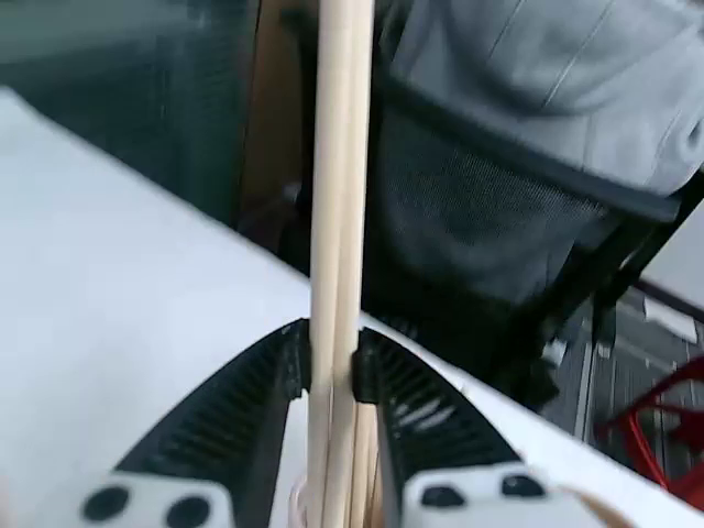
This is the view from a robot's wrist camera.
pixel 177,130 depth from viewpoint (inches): 39
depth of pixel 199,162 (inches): 42
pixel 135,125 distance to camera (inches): 35
